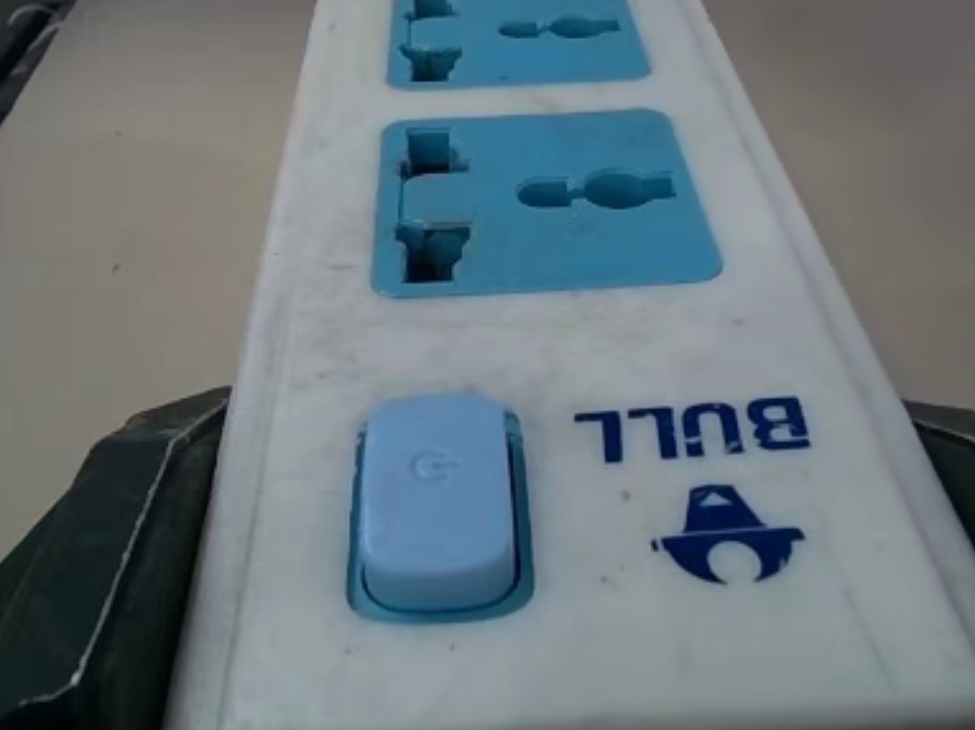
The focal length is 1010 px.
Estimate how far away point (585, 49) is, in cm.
12.8
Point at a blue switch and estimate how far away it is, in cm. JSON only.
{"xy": [440, 555], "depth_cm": 6.6}
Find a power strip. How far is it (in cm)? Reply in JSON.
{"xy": [588, 562], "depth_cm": 6.9}
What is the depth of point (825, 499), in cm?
7.0
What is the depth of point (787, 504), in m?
0.070
